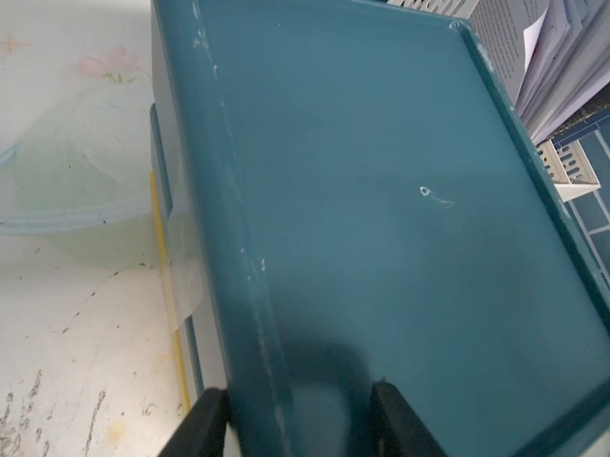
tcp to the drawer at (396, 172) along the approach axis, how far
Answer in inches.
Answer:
About 2.5 inches.
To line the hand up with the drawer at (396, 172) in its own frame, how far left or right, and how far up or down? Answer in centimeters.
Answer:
4.0 centimeters right, then 3.8 centimeters up.
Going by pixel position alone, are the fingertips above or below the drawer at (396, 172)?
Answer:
Below.
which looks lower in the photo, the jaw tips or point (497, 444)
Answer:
Point (497, 444).
